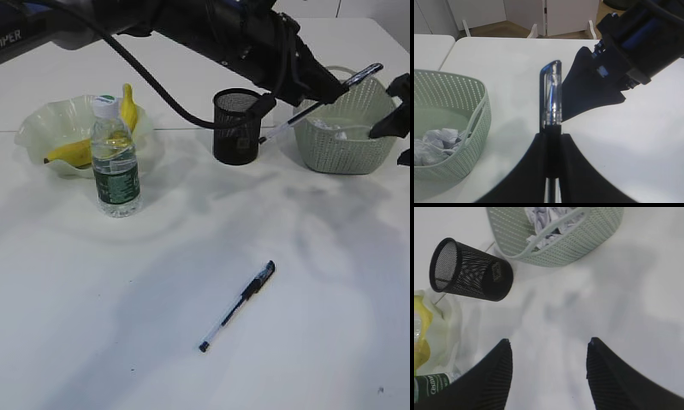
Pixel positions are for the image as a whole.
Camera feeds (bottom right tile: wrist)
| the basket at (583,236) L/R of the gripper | right |
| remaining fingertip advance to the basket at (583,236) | 5.2 in |
